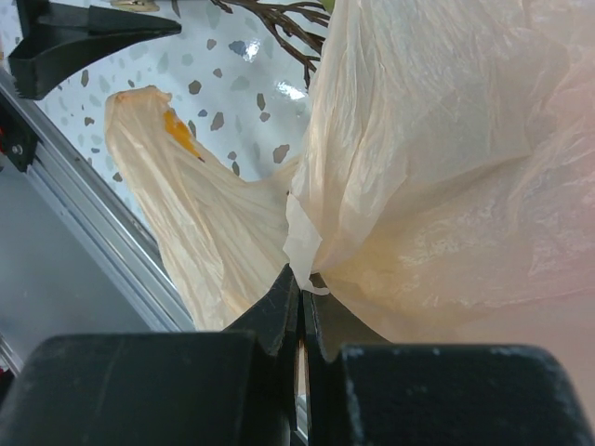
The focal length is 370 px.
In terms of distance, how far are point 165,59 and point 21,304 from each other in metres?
0.567

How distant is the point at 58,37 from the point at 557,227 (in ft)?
1.004

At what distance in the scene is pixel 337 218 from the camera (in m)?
0.148

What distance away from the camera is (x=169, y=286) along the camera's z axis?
1.432 feet

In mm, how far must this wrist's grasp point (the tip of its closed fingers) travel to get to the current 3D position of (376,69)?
93

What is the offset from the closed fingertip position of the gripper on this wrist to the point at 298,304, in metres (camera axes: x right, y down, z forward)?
(0.000, 0.005, -0.039)

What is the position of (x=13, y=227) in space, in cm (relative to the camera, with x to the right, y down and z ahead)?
(-47.5, -0.2, 58.9)

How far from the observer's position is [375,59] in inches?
6.15

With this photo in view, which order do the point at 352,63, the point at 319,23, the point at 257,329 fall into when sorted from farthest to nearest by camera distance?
the point at 319,23 > the point at 352,63 > the point at 257,329

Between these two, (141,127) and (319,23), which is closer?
(141,127)

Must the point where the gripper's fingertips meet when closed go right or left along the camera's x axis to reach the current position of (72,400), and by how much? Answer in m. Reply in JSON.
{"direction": "left", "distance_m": 0.018}

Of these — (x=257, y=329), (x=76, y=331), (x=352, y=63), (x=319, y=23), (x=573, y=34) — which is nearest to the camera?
(x=257, y=329)

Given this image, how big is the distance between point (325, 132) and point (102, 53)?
160mm

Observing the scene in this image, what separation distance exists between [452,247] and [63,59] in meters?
0.243

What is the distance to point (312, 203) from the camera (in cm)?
14.3

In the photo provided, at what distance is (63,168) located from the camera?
47.4 cm

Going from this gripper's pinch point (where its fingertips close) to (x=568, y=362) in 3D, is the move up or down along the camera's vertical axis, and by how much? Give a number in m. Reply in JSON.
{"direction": "down", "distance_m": 0.070}

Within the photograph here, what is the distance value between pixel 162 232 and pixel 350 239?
11.6 cm

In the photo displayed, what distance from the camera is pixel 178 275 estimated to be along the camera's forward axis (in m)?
0.207

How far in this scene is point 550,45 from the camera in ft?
0.660

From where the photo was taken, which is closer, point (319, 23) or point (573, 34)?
point (573, 34)

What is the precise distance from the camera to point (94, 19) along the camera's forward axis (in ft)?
0.712

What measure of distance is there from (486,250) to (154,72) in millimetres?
337

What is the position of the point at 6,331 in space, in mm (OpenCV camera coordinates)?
(-594, 205, 720)

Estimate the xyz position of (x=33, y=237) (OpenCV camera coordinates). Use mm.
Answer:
(-425, 14, 565)

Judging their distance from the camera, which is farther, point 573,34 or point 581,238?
point 581,238

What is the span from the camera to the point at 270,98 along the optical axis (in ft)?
1.002
